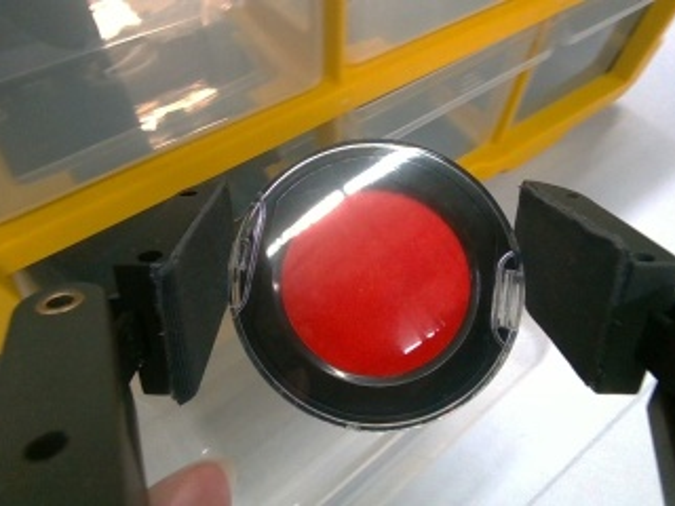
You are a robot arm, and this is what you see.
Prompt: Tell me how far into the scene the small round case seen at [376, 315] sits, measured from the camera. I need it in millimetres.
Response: ~87 millimetres.

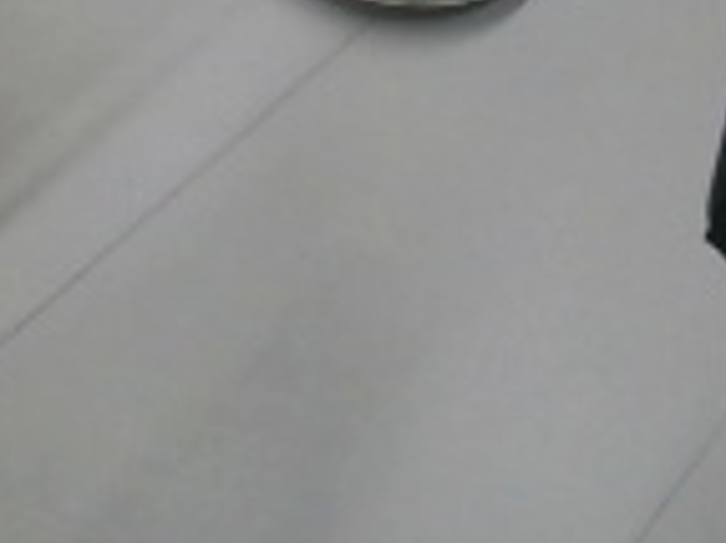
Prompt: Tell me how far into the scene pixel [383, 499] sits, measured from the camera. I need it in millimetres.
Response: ~179 millimetres.

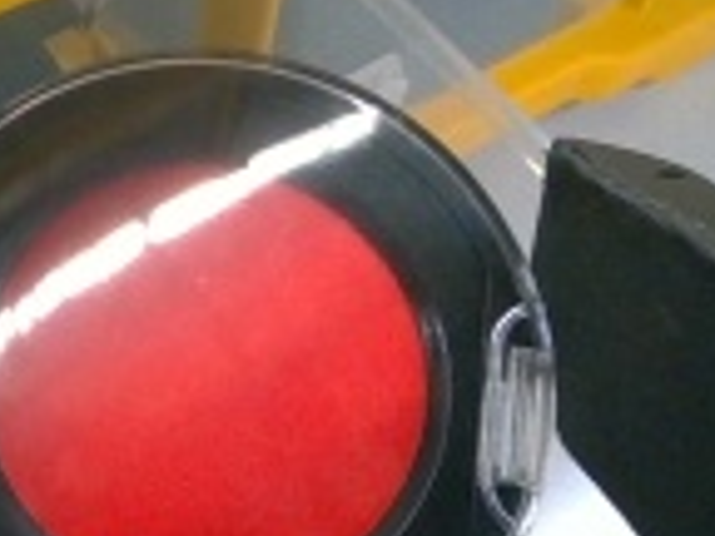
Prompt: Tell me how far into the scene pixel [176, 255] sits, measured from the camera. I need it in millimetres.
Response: ~90 millimetres.

